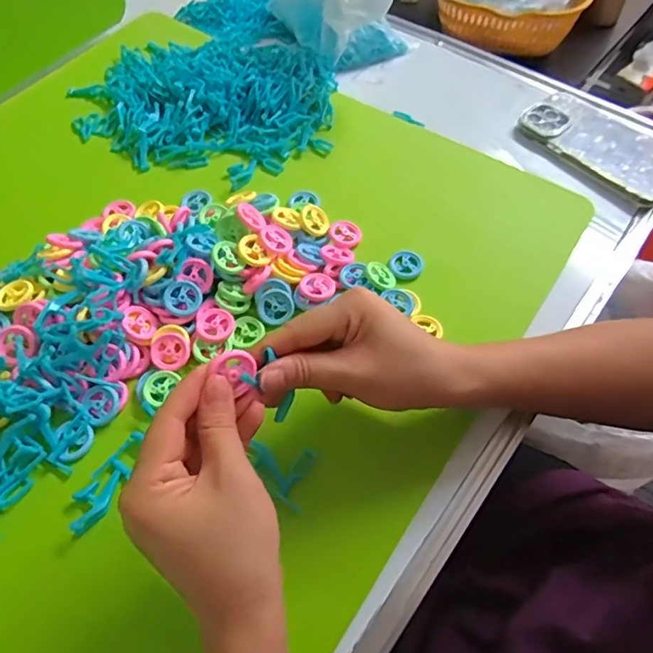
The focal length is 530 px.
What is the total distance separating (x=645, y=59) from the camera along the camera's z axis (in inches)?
45.78

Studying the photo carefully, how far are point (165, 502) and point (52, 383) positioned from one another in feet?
0.580

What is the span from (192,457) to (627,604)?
262mm

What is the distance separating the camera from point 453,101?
60.0 cm

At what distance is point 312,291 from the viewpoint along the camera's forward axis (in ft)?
1.427

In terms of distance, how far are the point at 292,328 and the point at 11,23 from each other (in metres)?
0.596

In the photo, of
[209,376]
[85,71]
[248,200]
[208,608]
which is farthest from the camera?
[85,71]

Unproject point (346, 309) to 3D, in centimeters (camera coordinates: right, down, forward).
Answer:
(1.2, -1.1, 31.6)

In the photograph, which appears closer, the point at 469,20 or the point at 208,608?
the point at 208,608

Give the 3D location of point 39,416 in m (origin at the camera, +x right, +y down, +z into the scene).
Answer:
(-0.202, 0.063, 0.379)

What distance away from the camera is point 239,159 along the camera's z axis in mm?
530

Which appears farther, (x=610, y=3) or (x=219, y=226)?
(x=610, y=3)

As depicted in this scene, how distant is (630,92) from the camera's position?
1.217m

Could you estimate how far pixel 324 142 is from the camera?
1.764 ft

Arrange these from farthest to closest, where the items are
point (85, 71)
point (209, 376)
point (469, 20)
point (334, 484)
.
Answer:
point (469, 20), point (85, 71), point (334, 484), point (209, 376)

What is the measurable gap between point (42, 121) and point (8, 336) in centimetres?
27.3

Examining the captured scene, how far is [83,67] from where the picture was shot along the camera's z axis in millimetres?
597

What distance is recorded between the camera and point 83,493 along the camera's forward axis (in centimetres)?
36.6

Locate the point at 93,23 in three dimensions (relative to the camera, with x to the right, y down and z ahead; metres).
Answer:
(-0.284, -0.370, 0.643)

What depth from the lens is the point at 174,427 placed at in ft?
0.921

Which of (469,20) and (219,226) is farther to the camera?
(469,20)

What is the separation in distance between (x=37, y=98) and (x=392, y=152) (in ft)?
1.275

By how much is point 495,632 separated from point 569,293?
330 millimetres
